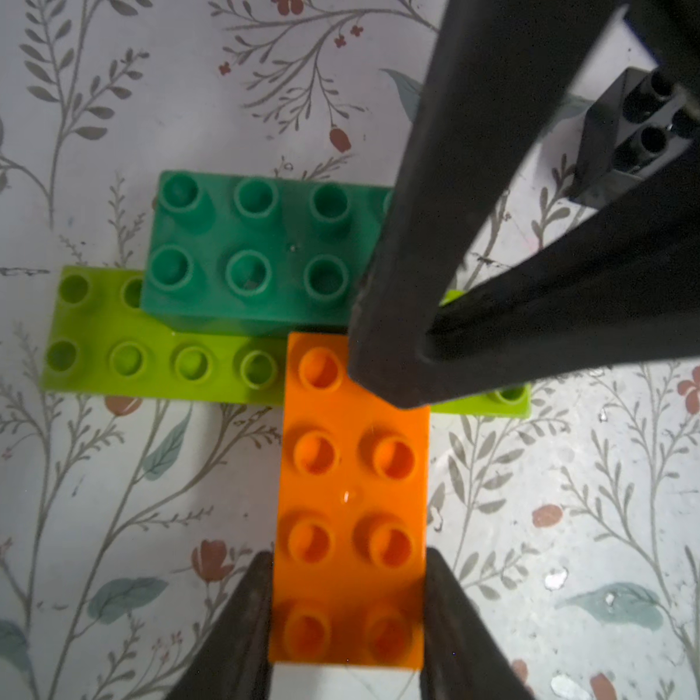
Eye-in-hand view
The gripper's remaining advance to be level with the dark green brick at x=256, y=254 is 2.4 cm.
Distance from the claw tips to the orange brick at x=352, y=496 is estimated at 2.2 cm.
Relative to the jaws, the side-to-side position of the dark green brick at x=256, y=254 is 2.1 cm left.
